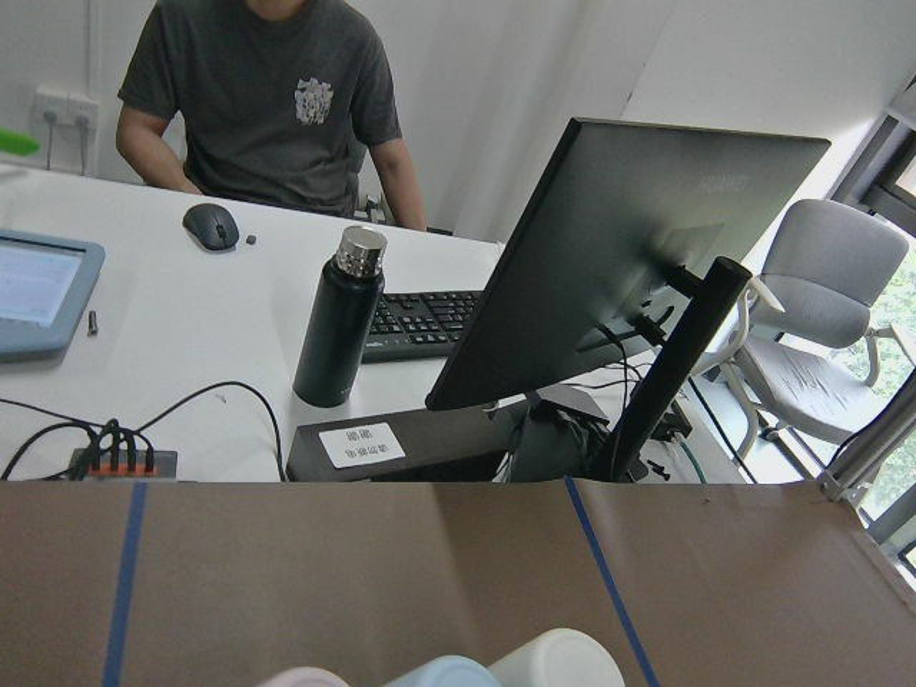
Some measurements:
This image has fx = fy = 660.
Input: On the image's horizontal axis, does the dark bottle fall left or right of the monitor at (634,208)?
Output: left
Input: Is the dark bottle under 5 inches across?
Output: yes
